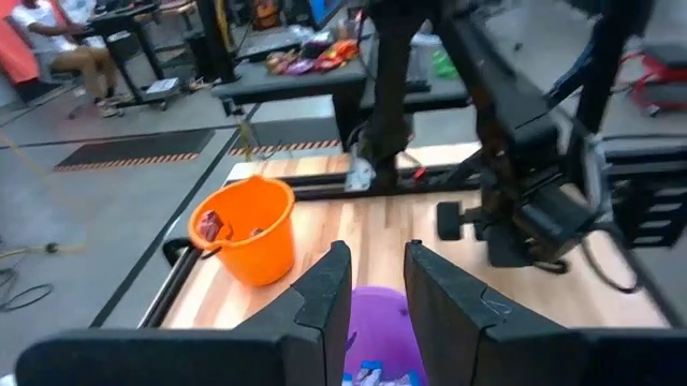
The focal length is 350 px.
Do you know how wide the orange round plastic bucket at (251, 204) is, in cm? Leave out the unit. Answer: 16
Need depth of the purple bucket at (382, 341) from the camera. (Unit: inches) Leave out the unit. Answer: 17
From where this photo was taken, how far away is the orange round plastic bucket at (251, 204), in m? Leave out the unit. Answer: 0.63
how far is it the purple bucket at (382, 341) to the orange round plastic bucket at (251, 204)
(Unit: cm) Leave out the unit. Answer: 34
